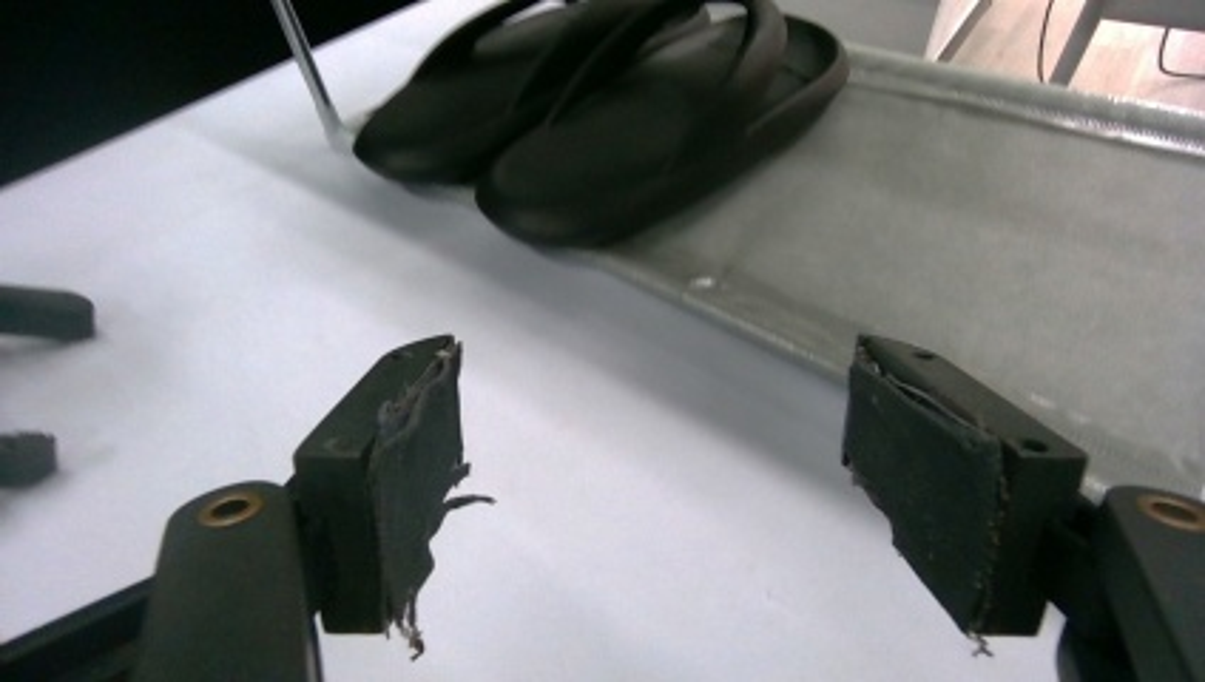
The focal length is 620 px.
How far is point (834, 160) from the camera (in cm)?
33.3
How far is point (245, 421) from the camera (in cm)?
25.5
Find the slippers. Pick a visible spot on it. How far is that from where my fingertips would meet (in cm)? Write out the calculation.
Where the fingertips would meet: pixel (650, 376), depth ≈ 11.2 cm
Slippers: pixel (612, 115), depth ≈ 33.1 cm
Forward = object depth − fingertip depth = 33.1 − 11.2 = 21.9 cm
Right of the fingertips ≈ -0.3 cm
Down from the fingertips ≈ -12.7 cm
Distance = √(forward² + right² + down²) = √(21.9² + (-0.3)² + (-12.7)²) = 25.3 cm
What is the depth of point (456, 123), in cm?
33.4
